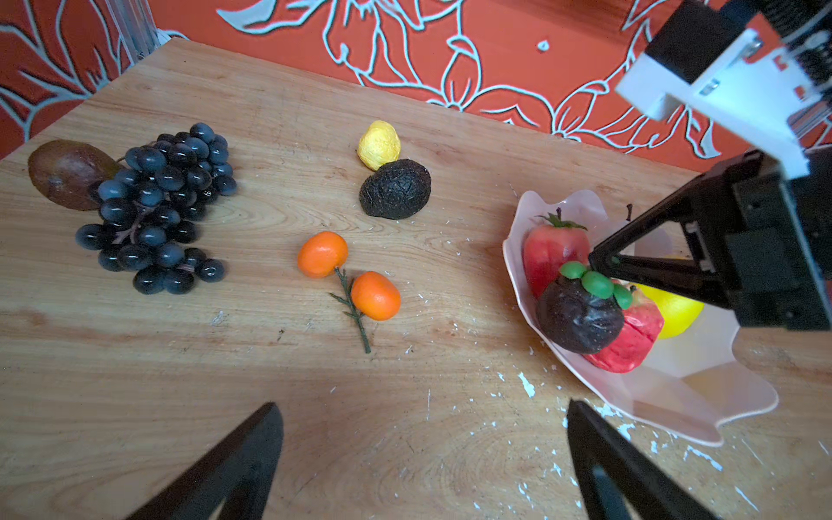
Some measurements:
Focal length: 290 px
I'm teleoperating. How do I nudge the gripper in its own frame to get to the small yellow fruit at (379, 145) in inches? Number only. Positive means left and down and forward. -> [+1.9, -1.4, +12.2]
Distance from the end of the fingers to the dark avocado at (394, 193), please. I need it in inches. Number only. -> 9.4
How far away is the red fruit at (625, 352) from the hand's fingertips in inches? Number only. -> 9.3
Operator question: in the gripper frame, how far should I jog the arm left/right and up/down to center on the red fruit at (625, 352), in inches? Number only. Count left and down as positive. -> [-6.9, +3.9]
